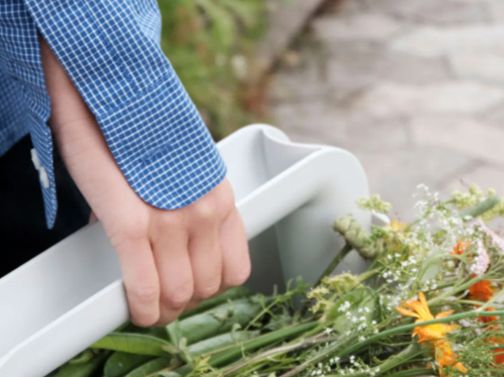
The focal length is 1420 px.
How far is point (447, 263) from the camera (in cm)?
92.0
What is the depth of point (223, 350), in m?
0.926
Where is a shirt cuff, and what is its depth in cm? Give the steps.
Position in the image: (164, 146)
Edge pixels: (134, 97), (195, 200)
Apparent size = sqrt((195 - 134)^2 + (200 - 97)^2) = 120 px
Actual size ≈ 7.0 cm
Depth = focal length * actual size / apparent size = 1420 * 7.0 / 120 = 82.8 cm
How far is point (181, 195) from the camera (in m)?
0.836
